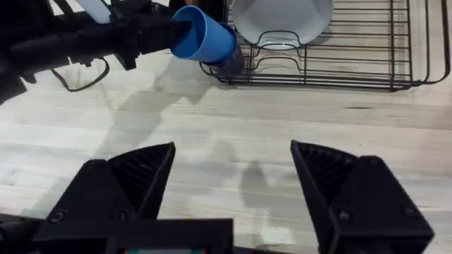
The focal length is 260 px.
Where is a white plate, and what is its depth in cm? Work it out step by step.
Pixel: (299, 16)
Endpoints: (234, 25), (328, 25)
Span in pixels = 328 - 234 = 94 px
True span ~ 17.1 cm
Distance from the camera = focal length * true span / span in pixels = 260 * 17.1 / 94 = 47.3 cm
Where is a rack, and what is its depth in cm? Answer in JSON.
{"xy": [380, 46], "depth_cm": 50.9}
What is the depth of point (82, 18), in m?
0.304
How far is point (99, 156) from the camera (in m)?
0.556
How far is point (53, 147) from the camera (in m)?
0.573
